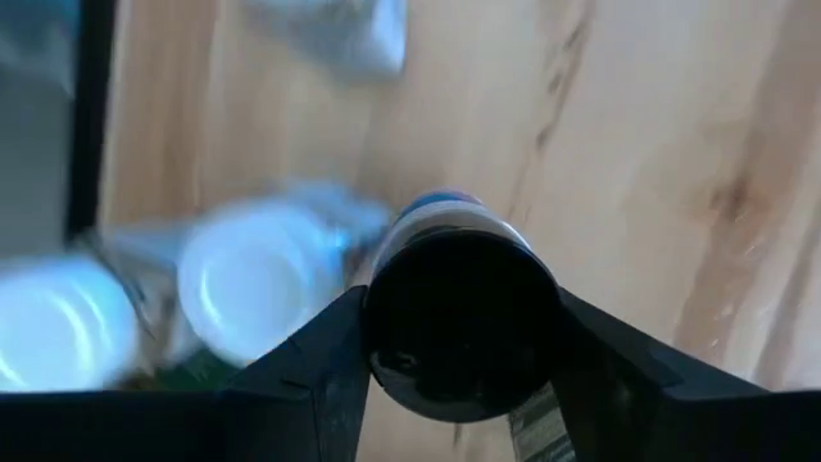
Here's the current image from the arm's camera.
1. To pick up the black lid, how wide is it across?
Something like 0.041 m.
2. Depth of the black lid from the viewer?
Roughly 0.087 m.
